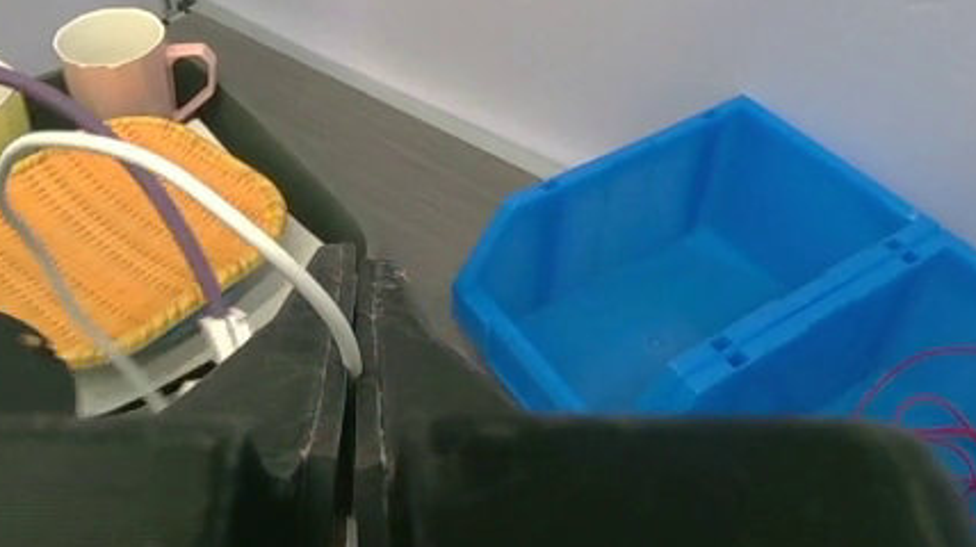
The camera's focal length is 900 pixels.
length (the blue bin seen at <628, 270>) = 0.248 m
